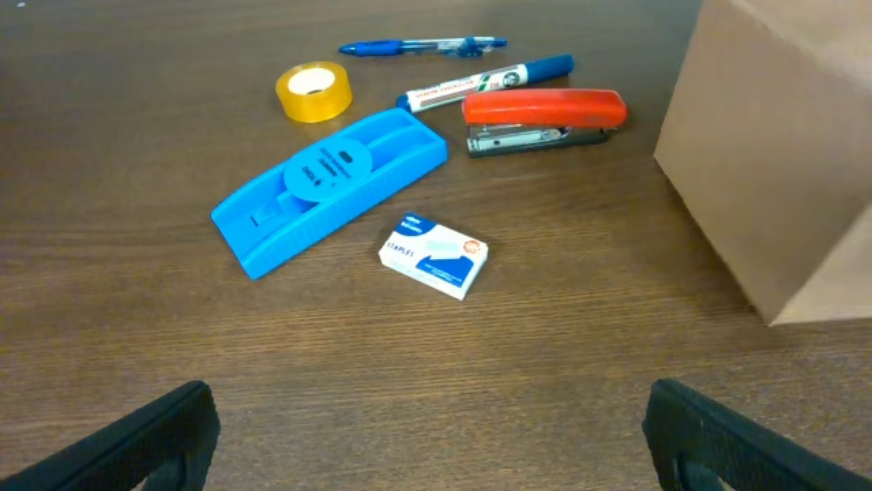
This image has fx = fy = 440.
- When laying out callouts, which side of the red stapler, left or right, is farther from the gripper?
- right
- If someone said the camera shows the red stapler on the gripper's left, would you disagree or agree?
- disagree
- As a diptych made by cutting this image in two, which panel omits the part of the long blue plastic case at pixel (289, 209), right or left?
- right
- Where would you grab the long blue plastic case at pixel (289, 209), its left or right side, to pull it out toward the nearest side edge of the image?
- left
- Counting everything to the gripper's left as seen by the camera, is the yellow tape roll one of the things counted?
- yes
